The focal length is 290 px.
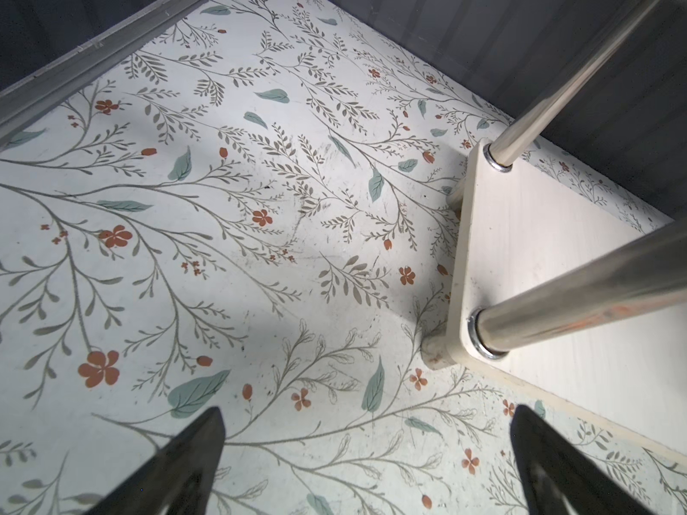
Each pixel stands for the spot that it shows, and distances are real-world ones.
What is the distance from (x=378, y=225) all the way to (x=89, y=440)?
22.2 centimetres

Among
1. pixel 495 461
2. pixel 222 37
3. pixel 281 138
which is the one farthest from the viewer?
pixel 222 37

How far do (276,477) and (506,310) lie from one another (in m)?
0.15

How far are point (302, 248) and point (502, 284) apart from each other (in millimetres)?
149

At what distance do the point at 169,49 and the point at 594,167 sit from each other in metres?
0.63

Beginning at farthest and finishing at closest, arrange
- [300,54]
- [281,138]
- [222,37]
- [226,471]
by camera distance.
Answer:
[300,54]
[222,37]
[281,138]
[226,471]

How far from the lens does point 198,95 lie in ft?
0.87

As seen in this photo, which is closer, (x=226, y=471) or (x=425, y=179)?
(x=226, y=471)

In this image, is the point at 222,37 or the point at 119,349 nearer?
the point at 119,349

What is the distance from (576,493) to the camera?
62 millimetres

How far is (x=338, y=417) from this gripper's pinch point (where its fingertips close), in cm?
10.6

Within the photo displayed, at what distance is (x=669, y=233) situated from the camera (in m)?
0.09

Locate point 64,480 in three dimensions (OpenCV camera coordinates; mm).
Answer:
(-130, 97, 147)

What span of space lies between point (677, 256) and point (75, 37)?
1.531 feet

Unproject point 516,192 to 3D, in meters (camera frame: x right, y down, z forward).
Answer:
(0.151, -0.052, 0.238)

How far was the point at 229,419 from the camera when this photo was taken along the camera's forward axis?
0.17 metres

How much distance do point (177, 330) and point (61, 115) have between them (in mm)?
171

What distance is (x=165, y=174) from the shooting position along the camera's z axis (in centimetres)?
22.5

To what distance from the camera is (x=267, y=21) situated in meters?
0.34

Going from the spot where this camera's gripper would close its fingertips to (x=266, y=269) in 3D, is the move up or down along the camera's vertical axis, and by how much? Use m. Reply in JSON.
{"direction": "up", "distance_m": 0.043}

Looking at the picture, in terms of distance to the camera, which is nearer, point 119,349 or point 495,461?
point 119,349

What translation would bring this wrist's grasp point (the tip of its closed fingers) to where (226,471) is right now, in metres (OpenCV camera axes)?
(-0.070, 0.058, 0.069)

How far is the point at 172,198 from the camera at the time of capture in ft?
0.72

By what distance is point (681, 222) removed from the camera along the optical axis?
0.09m

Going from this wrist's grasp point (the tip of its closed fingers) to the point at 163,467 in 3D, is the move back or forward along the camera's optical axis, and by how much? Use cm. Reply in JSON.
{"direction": "back", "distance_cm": 2.1}

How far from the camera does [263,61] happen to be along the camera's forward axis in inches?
12.13

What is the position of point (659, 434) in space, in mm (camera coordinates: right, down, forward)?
(211, 110, 175)
